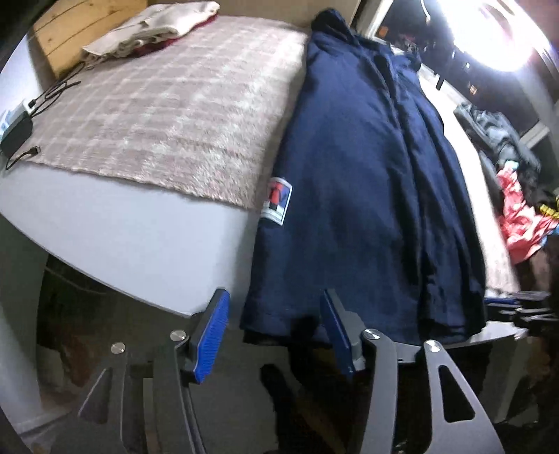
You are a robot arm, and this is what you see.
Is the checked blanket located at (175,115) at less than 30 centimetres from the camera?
yes
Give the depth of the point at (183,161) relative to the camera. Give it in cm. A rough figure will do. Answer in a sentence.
Measured from the camera, the point at (183,161) is 15 centimetres away.
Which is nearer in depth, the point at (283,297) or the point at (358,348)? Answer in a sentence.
Looking at the point at (283,297) and the point at (358,348), what sits nearer the lens is the point at (358,348).
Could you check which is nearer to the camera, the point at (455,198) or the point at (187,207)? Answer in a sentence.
Of the point at (455,198) and the point at (187,207), the shallower in depth is the point at (187,207).
